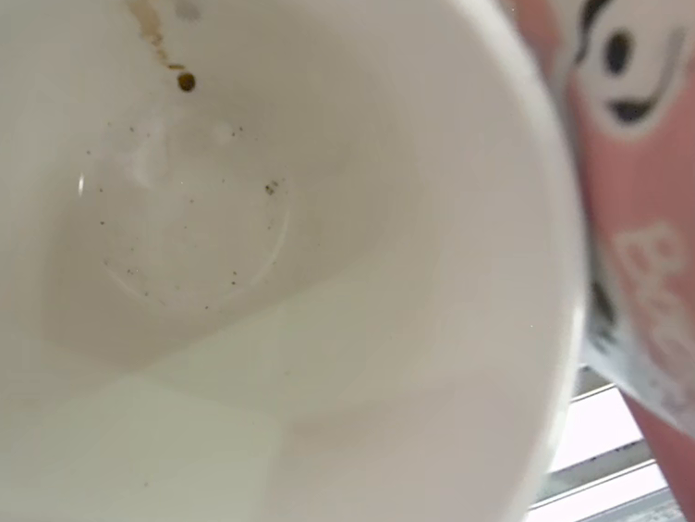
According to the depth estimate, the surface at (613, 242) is six centimetres from the camera.
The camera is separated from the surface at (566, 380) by seven centimetres.
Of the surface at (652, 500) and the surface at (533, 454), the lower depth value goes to the surface at (533, 454).
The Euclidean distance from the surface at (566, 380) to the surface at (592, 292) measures one centimetre.
